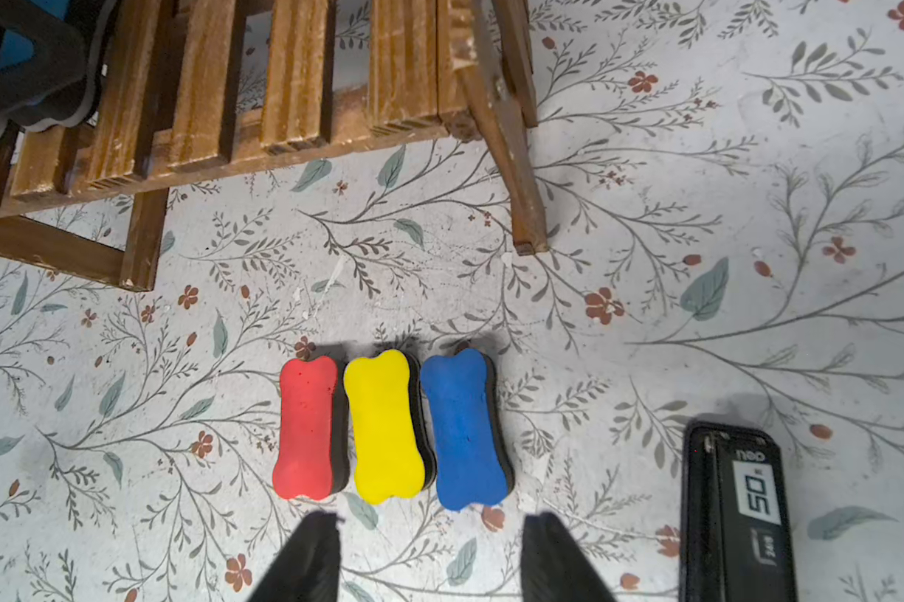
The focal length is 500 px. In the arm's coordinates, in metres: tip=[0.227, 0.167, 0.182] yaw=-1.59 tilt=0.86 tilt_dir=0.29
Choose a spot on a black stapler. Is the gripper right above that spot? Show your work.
Black stapler: pixel (737, 549)
Going straight down, the gripper lands at: (550, 481)
Error right in the picture ~ 0.073 m
Error up in the picture ~ -0.018 m
Picture right, in the arm's axes = (cos(yaw), sin(yaw)) = (cos(-1.59), sin(-1.59)) = (-0.019, -1.000)
Picture up, in the arm's axes = (-sin(yaw), cos(yaw)) = (1.000, -0.019)
Move = error right * picture right + error up * picture up = 0.073 * (-0.019, -1.000) + (-0.018) * (1.000, -0.019) = (-0.019, -0.073) m
Goal = tip + move = (0.227, 0.167) + (-0.019, -0.073) = (0.208, 0.094) m
Length of the move = sqrt((-0.019)**2 + (-0.073)**2) = 0.075 m
Lined up (within 0.02 m)? 0.075 >= 0.02, so no
